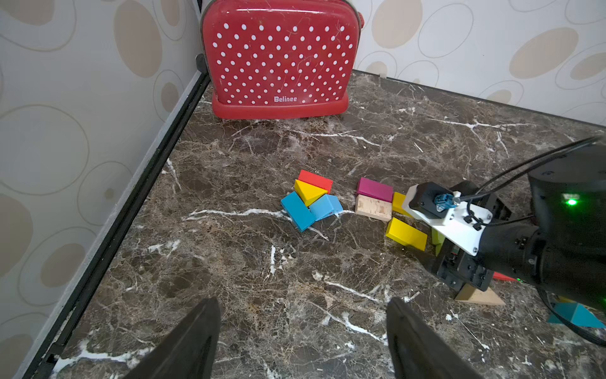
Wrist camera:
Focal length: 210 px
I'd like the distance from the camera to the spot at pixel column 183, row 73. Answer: It's about 497 mm away.
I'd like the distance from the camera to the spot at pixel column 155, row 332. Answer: It's about 274 mm away.
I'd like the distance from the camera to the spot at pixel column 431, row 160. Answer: It's about 437 mm away.
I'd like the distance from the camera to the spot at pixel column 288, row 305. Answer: It's about 301 mm away.
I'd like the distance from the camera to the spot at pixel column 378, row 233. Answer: It's about 359 mm away.
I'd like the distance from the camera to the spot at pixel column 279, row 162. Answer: It's about 402 mm away.
